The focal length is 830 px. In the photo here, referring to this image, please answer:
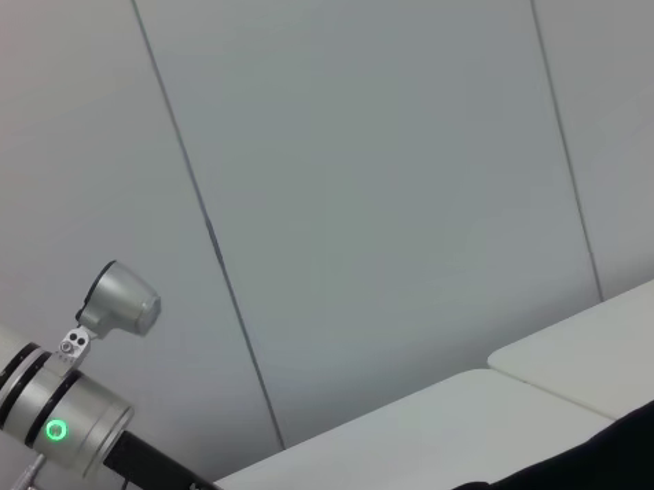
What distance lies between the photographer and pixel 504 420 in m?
0.721

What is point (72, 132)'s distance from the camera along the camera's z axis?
2.510 ft

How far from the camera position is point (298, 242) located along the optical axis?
0.844m

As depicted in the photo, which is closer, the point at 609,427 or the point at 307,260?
the point at 609,427

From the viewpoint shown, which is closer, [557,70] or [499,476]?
[499,476]

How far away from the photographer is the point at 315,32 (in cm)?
81.1

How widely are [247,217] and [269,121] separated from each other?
9.7 cm

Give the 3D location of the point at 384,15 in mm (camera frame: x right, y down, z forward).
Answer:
(57, -228, 827)

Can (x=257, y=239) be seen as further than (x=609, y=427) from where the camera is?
Yes

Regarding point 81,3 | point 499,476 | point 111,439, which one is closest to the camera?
point 111,439

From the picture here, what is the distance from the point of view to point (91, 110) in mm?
766

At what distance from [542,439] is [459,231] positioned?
0.917 ft

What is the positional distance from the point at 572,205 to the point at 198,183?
0.412 metres

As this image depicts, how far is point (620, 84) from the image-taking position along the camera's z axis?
91.3 cm

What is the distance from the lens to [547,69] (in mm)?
886

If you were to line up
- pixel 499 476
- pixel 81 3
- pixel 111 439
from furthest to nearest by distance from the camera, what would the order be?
pixel 81 3, pixel 499 476, pixel 111 439

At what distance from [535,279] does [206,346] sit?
367 mm

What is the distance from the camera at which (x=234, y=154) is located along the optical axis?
810mm

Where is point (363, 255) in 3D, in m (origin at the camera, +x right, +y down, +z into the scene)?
(0.038, 0.011, 0.865)

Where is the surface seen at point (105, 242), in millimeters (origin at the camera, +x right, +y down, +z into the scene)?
(-211, -3, 791)

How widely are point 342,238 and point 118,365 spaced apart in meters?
0.256

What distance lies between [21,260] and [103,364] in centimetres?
12.8

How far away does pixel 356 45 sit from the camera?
825mm
